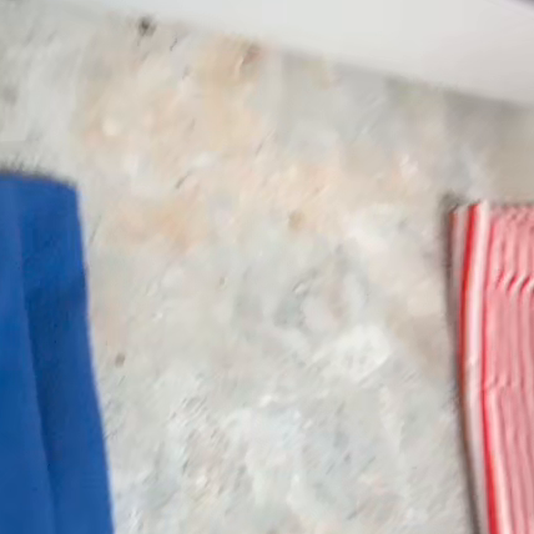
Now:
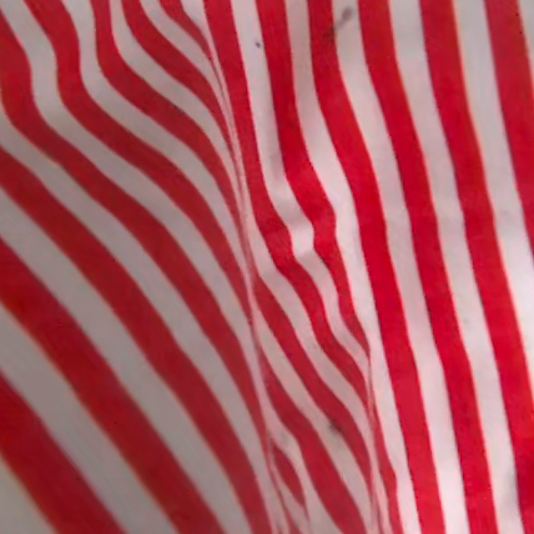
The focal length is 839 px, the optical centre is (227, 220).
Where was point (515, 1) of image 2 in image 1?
out of view
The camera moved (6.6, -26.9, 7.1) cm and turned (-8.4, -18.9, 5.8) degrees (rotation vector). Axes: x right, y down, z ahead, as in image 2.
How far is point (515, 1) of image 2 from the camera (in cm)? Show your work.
Same point in image 1: out of view, so can't triangulate
Estimated depth ~ 13.1 cm
